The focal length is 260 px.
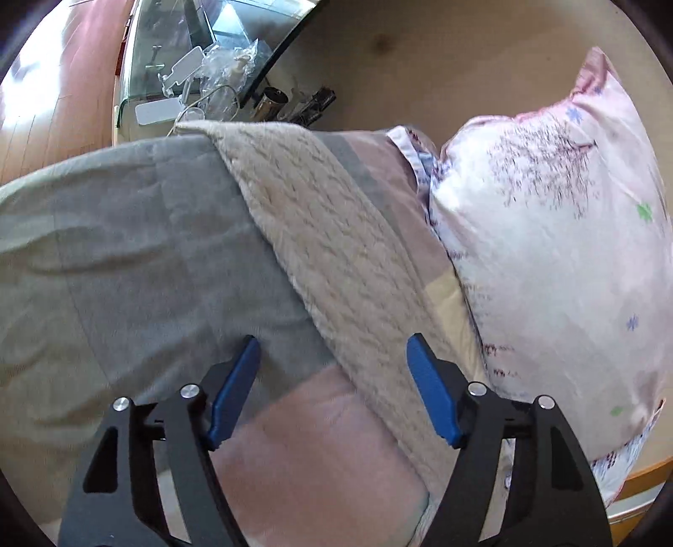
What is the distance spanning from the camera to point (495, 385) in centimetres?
27.3

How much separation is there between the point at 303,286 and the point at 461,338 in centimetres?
19.7

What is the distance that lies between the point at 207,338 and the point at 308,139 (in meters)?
0.158

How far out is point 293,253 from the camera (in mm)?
143

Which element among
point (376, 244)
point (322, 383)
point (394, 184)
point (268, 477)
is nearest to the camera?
point (268, 477)

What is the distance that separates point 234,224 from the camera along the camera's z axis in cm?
13.1

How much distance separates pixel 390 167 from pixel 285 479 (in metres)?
0.280

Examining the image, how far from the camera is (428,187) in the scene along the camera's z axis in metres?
0.280

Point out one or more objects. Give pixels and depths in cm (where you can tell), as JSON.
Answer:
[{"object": "glass tabletop", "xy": [152, 42]}, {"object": "pillow", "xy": [547, 252]}, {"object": "bed", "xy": [126, 235], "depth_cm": 9.2}]

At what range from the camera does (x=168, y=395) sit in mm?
85

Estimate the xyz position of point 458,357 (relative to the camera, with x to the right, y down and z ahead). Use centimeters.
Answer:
(12.6, 8.1, 23.0)

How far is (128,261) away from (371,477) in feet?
0.627

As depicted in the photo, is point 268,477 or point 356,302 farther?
point 356,302

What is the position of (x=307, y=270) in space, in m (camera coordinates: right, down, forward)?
(-0.014, -0.004, 0.145)

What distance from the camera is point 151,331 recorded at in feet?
0.297

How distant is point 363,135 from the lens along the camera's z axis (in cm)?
25.0

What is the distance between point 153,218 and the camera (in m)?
0.103

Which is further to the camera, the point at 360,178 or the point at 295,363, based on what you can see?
the point at 360,178
